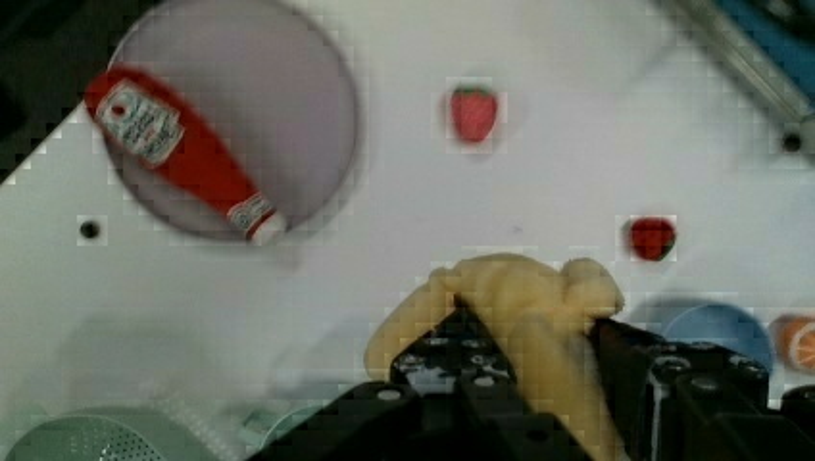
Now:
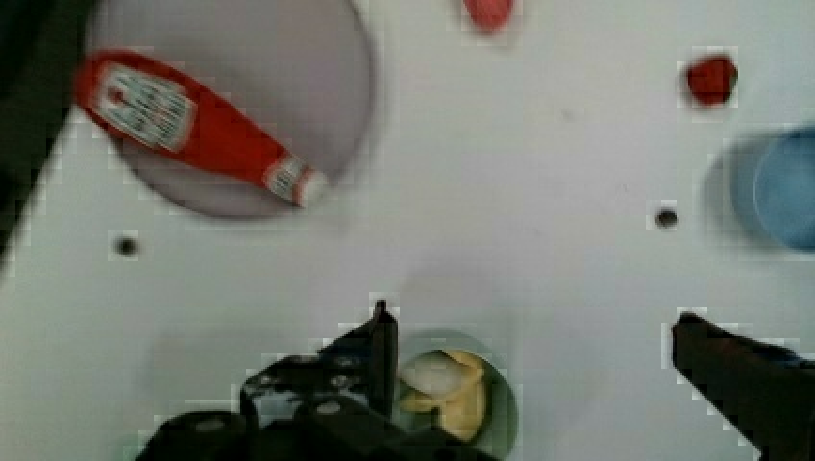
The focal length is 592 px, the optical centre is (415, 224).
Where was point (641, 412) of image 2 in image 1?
hidden
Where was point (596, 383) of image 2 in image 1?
hidden
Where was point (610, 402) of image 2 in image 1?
hidden
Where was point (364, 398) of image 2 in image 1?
on the gripper
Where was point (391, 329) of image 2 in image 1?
on the gripper
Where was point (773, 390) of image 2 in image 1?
on the gripper
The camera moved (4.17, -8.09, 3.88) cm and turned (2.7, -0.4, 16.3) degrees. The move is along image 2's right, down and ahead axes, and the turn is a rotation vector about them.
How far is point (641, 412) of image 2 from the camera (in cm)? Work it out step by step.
Match in image 1: hidden, so can't triangulate
Depth by eye ≈ 54.9 cm
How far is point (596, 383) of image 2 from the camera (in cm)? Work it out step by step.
Match in image 1: hidden, so can't triangulate
Depth by eye ≈ 54.8 cm
